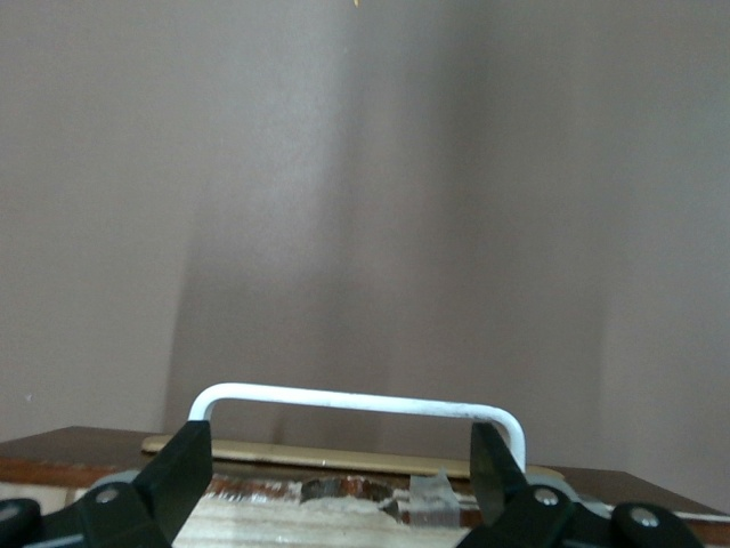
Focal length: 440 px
Give the 3D distance separating the surface at (167, 200) and the surface at (147, 347). -> 12.2 cm
In this picture, how far from the camera is the surface at (167, 200)? -> 36.7 cm
Checking: how far is the surface at (294, 156) from my camera right now? -> 37.4 cm
